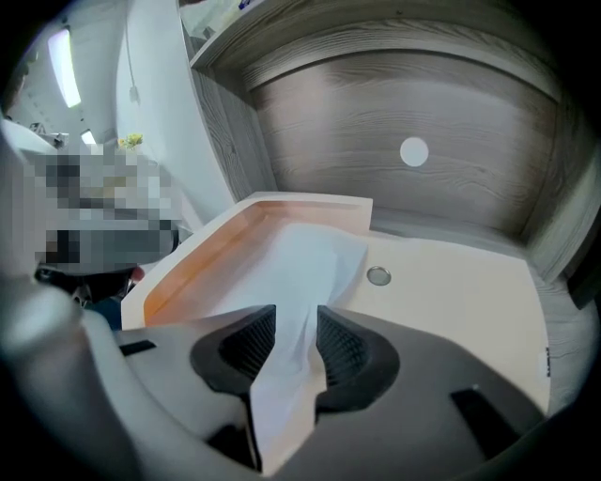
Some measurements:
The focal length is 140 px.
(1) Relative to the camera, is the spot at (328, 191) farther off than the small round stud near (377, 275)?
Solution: yes
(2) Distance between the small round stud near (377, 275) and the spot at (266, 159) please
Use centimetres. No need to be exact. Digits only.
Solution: 33
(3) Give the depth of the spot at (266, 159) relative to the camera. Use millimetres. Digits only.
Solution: 308
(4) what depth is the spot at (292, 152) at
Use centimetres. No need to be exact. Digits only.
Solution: 28
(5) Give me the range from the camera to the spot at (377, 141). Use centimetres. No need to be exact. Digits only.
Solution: 19
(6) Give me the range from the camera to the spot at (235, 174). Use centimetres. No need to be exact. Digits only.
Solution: 25
